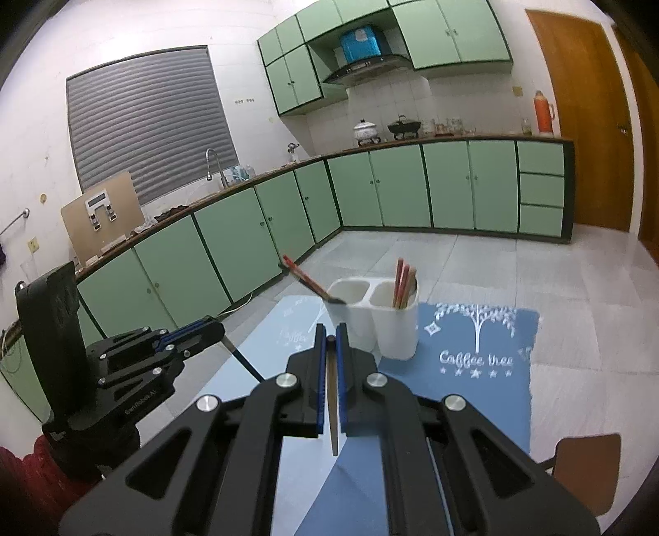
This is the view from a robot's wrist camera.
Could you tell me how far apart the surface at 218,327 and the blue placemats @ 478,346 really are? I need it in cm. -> 40cm
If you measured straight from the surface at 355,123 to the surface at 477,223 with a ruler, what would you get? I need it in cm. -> 161cm
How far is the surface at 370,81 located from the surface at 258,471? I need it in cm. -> 276cm
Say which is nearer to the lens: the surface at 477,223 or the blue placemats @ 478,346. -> the blue placemats @ 478,346
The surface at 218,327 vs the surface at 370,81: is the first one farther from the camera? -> no
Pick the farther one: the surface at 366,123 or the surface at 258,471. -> the surface at 366,123
